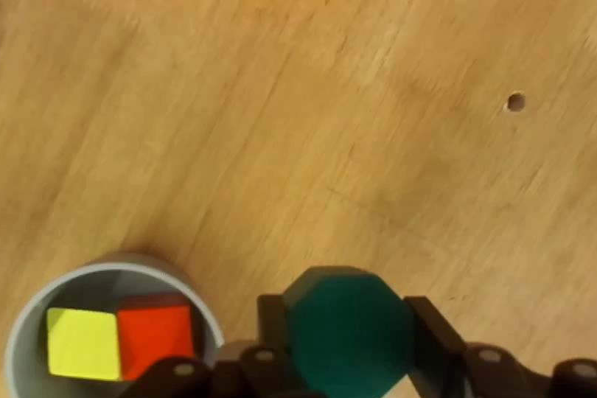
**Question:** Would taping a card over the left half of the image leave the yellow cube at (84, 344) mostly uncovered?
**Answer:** No.

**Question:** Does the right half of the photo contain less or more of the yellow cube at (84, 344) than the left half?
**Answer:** Less.

